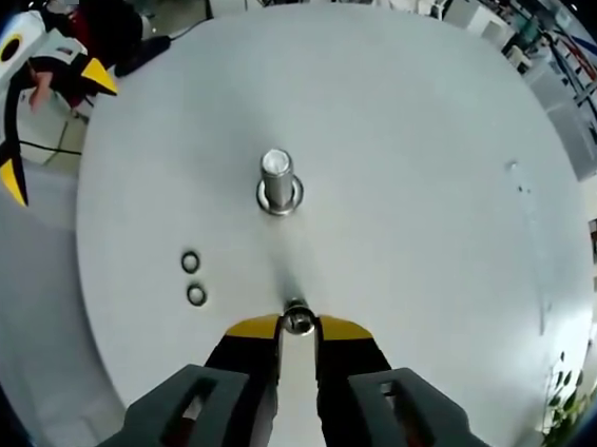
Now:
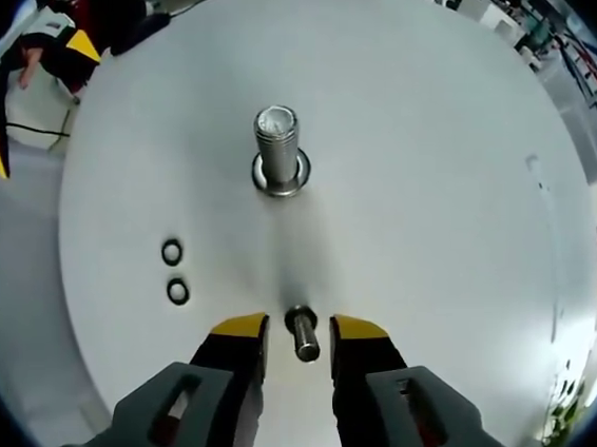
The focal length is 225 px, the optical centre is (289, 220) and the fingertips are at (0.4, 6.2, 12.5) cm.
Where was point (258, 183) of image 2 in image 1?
[261, 204]
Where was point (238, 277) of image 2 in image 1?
[249, 283]
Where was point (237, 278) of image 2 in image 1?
[249, 284]
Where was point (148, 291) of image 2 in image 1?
[168, 296]
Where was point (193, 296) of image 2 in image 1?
[210, 298]
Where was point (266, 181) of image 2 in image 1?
[268, 202]
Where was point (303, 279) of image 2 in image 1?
[302, 284]
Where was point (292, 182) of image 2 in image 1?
[289, 203]
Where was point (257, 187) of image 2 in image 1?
[260, 206]
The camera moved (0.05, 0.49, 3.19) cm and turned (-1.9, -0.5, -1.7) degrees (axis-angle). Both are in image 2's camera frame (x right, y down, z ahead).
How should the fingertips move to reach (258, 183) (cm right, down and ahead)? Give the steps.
Same point in image 1: (261, 204)
Lens distortion: small
With the camera's turn undone = (261, 204) rotated by (1.9, 0.5, 1.7) degrees = (264, 196)
Disparity in y = 196 − 183 = 13 px
Pixels from centre = 196 − 220 = -24 px
Depth = (focal length × move down − pixels from centre × move ahead) / disparity = (225 × 0.49 − (-24) × 3.19) / 13 = (110.25 − (-76.56)) / 13 = 186.81 / 13 = 14.4 cm
Right of the camera = (x − centre x) × depth / focal length = (258 − 289) × 14.4 / 225 = -2.0 cm
Down from the camera = (y − centre y) × depth / focal length = (183 − 220) × 14.4 / 225 = -2.4 cm
From the fingertips = (right, down, depth) − fingertips = (-2.0, -2.4, 14.4) − (0.4, 6.2, 12.5) = (-2.4, -8.6, 1.9) cm
Between the fingers? no
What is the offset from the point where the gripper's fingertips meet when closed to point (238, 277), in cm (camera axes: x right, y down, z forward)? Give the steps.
Same point in image 1: (249, 283)
Lens distortion: too large to triangulate
Depth by eye ≈ 13.9 cm
Right of the camera ≈ -3.2 cm
Down from the camera ≈ 3.7 cm
From the fingertips = (right, down, depth) − fingertips = (-3.2, 3.7, 13.9) − (0.4, 6.2, 12.5) = (-3.6, -2.5, 1.4) cm
Between the fingers? no
